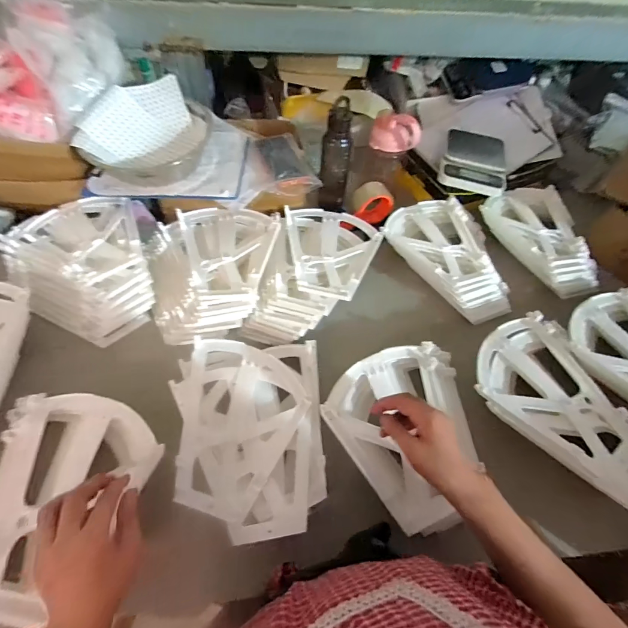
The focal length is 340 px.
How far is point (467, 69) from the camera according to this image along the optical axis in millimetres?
906

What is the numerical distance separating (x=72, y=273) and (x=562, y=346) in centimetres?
88.9

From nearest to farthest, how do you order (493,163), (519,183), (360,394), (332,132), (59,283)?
1. (360,394)
2. (59,283)
3. (332,132)
4. (493,163)
5. (519,183)

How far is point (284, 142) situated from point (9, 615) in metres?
0.866

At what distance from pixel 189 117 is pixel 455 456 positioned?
794mm

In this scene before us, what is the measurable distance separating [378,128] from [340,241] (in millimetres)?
308

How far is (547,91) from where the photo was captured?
1.396m

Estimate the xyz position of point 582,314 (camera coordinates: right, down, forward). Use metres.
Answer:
(0.496, 0.002, 0.626)

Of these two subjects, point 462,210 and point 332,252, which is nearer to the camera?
point 332,252

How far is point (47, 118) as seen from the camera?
0.645 metres

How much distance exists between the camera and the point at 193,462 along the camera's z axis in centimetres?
47.9

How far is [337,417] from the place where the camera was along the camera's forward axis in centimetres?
51.2

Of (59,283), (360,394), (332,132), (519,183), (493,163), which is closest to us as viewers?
(360,394)

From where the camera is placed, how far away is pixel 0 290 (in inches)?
22.39

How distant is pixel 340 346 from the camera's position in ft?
2.385

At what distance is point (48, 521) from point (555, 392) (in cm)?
69.1

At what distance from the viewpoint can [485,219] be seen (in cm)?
78.1

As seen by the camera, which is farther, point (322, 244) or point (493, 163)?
point (493, 163)

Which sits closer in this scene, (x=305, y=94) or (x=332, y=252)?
(x=332, y=252)

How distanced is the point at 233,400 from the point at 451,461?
0.321m

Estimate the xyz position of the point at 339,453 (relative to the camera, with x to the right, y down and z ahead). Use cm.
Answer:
(4.0, 22.0, 53.2)

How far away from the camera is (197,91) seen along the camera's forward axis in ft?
2.711

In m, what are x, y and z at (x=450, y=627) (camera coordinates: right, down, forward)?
(0.095, 0.217, 0.234)
